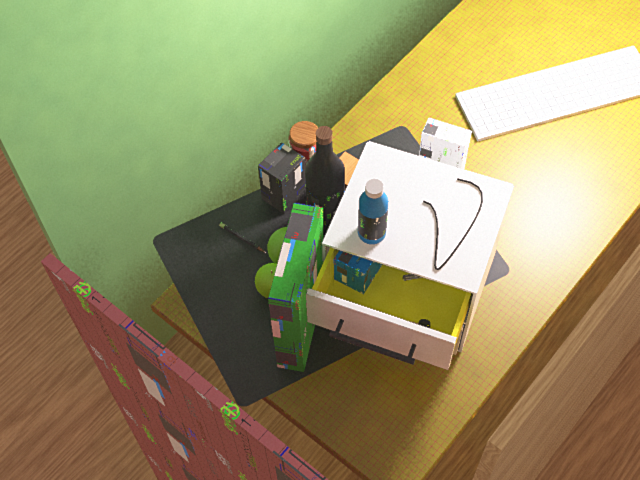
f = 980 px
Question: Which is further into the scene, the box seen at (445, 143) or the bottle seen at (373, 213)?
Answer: box

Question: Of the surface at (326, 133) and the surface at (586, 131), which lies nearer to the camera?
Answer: surface at (326, 133)

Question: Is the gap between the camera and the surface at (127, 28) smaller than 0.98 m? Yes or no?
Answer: No.

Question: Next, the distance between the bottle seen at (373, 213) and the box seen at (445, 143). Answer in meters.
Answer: 0.38

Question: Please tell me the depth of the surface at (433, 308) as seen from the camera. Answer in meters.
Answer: 1.76

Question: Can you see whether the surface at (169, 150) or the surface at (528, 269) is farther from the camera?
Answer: surface at (169, 150)

